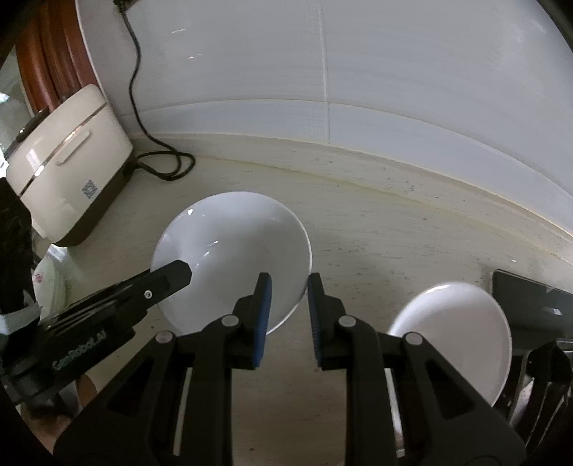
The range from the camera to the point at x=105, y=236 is 0.255 m.
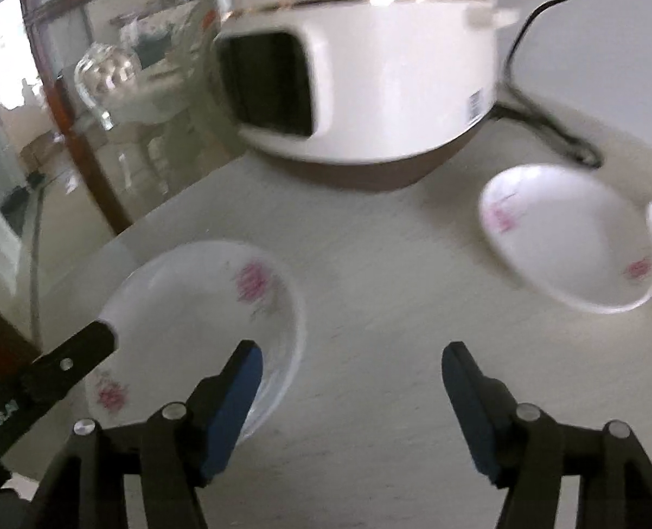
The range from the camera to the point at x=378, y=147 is 0.212 m.
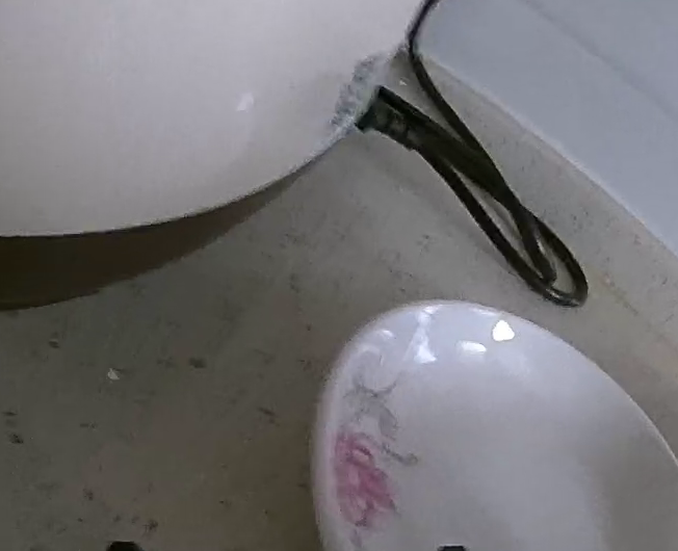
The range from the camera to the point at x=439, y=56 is 0.291 m.
